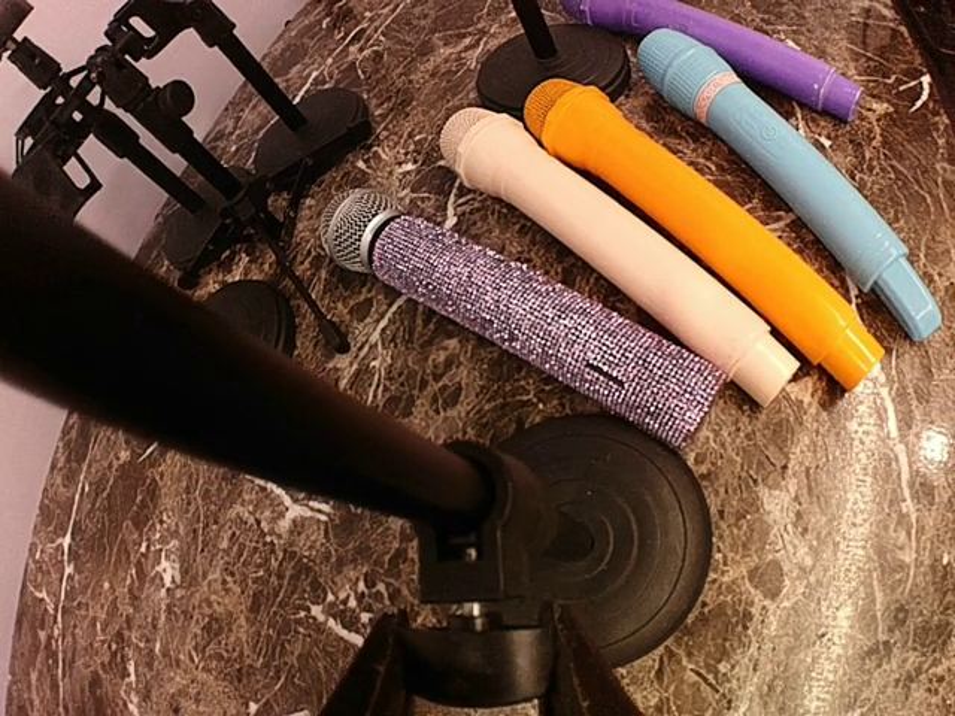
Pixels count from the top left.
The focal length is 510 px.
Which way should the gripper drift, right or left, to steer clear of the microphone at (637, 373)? Left
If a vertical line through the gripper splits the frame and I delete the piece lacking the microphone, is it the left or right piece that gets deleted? Left
